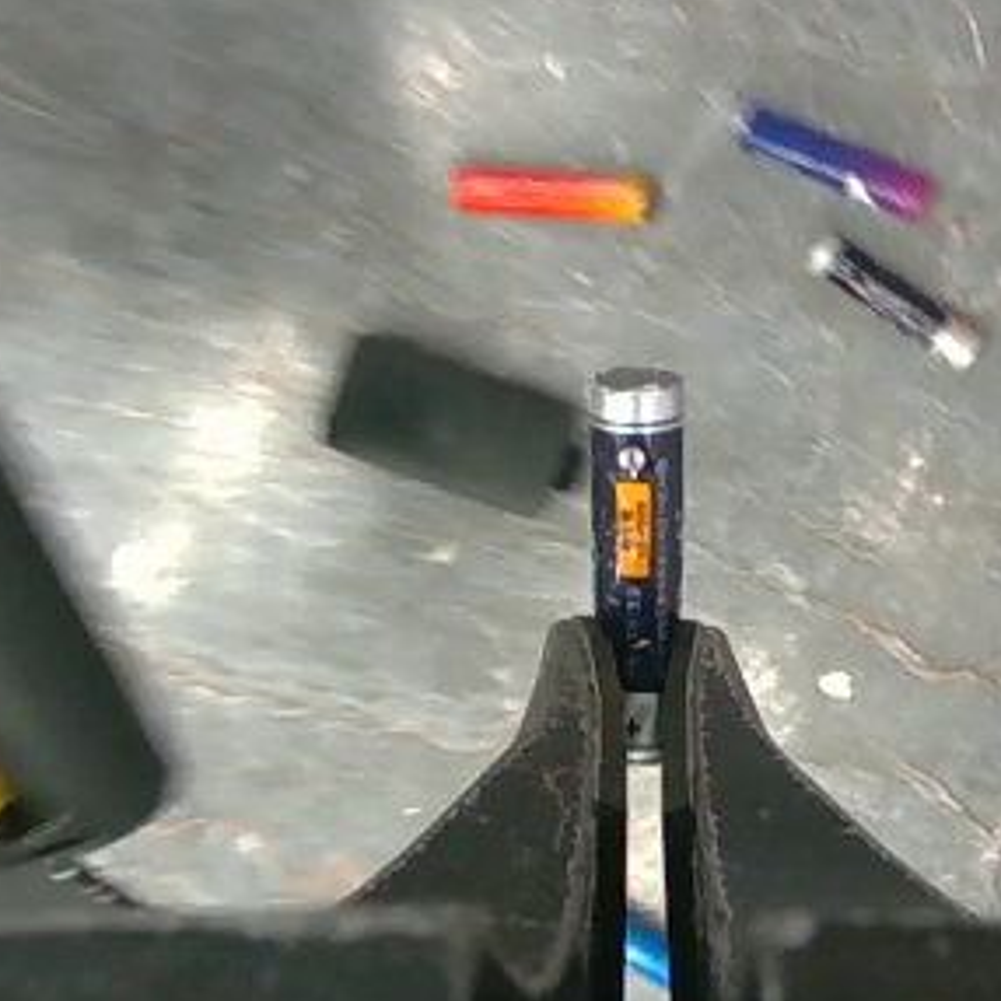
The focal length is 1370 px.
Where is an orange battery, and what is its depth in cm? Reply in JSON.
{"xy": [614, 201], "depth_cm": 30.0}
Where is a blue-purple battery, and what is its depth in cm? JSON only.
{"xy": [855, 169], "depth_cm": 29.5}
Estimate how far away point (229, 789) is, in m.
0.344
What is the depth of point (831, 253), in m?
0.308
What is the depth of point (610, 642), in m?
0.138
